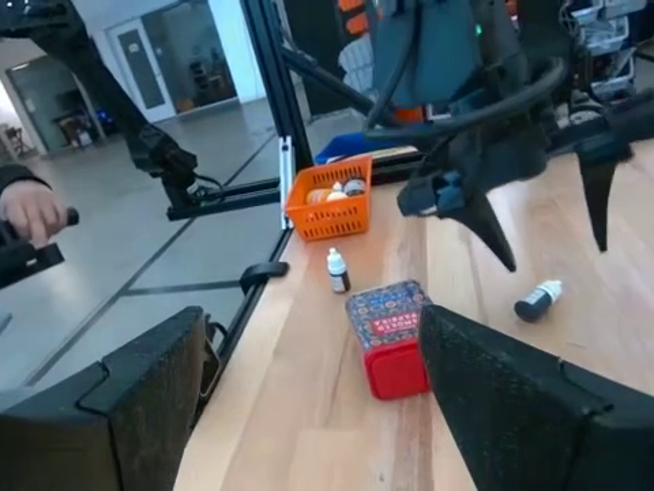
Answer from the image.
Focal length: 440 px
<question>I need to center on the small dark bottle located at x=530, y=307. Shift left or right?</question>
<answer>right</answer>
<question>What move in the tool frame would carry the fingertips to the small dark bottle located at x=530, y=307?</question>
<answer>19.8 centimetres to the right, then 11.2 centimetres down, then 21.5 centimetres forward</answer>
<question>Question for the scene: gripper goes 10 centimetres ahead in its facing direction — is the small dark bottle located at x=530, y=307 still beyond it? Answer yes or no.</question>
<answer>yes</answer>
